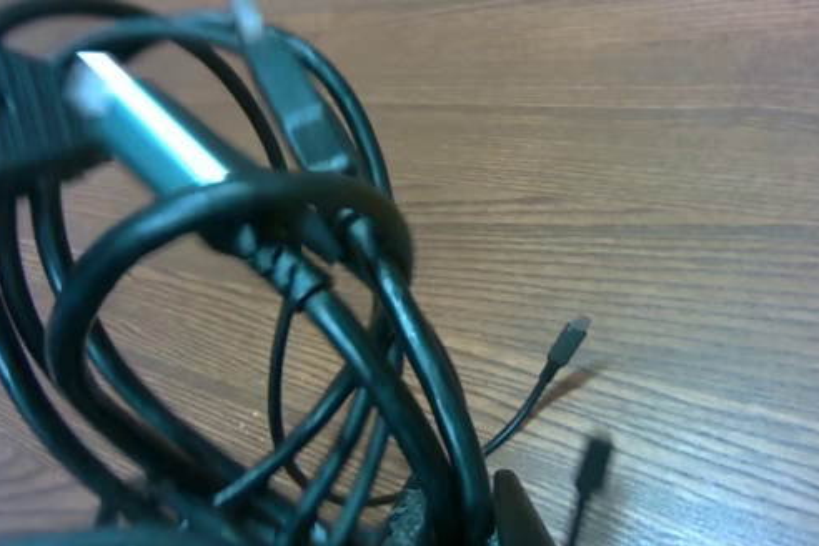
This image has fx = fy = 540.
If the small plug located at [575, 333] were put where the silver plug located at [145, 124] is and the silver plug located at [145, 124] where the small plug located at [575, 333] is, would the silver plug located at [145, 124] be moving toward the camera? no
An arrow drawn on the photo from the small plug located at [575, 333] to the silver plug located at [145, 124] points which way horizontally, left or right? left
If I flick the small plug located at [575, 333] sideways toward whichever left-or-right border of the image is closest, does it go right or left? right
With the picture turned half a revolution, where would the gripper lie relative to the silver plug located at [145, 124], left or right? left
